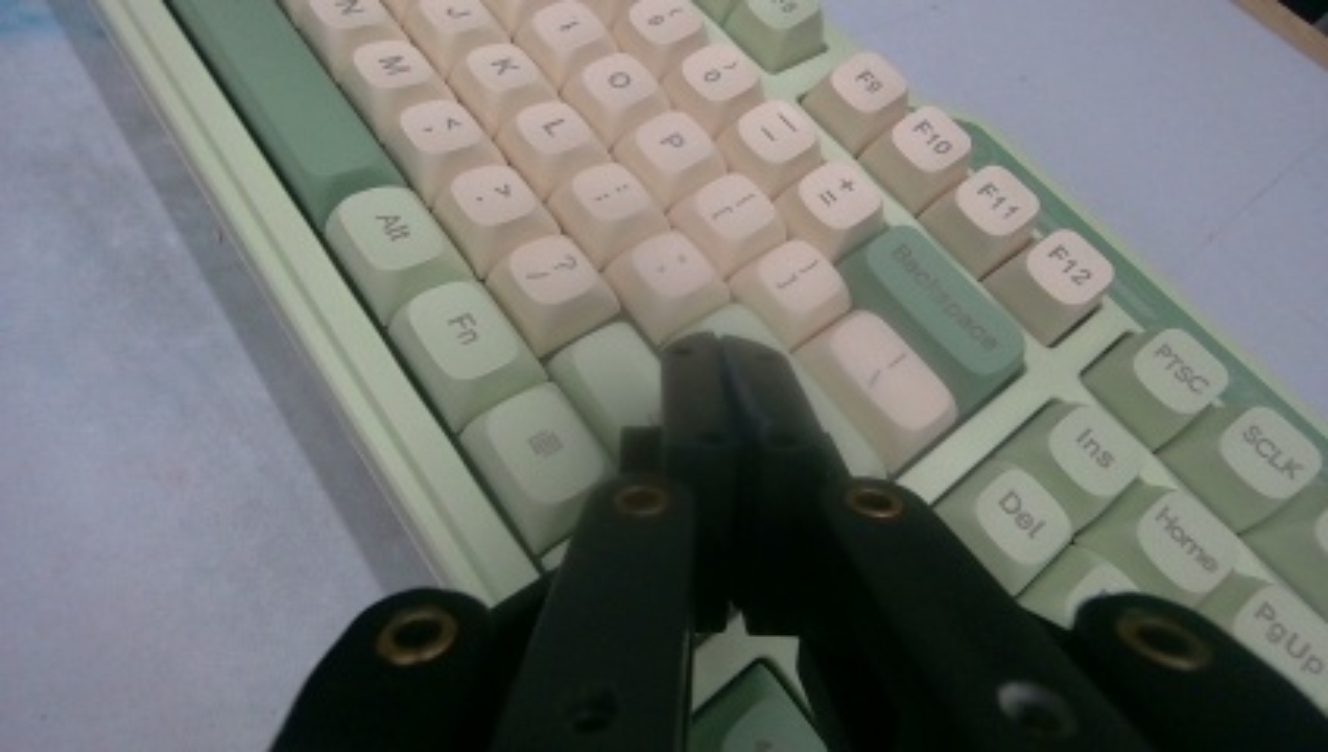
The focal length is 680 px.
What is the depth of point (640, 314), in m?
0.119
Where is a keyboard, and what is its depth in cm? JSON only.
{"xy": [534, 186], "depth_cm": 12.9}
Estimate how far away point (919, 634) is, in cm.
5.4
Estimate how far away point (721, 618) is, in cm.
8.2
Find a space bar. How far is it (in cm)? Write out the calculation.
Pixel: (330, 161)
Edges: (245, 119), (321, 69)
Apparent size = sqrt((321 - 245)^2 + (119 - 69)^2) = 91 px
True size ≈ 1.7 cm
Distance from the camera = focal length * true size / apparent size = 680 * 1.7 / 91 = 12.7 cm
